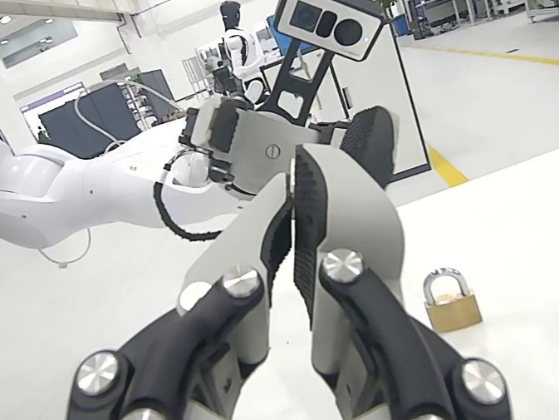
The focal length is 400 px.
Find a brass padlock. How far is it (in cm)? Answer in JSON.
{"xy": [449, 311], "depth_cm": 35.0}
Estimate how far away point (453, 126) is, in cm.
292.7
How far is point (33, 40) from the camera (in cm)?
588.8
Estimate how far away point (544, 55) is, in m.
3.663
